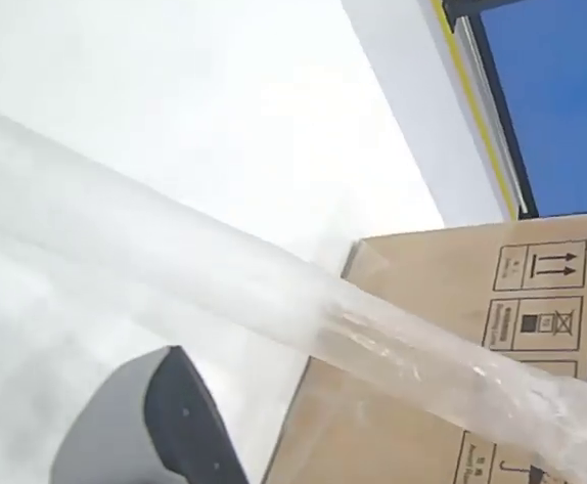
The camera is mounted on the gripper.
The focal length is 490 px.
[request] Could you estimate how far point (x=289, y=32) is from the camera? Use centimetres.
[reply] 32.0 centimetres or so.
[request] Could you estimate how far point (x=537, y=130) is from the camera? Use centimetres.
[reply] 254.8 centimetres or so.
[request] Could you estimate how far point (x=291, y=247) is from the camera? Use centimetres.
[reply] 29.6 centimetres or so.
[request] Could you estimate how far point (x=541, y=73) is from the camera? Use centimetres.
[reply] 233.2 centimetres or so.
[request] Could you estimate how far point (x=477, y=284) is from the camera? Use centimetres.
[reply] 25.5 centimetres or so.
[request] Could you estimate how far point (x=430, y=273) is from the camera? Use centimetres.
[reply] 28.0 centimetres or so.
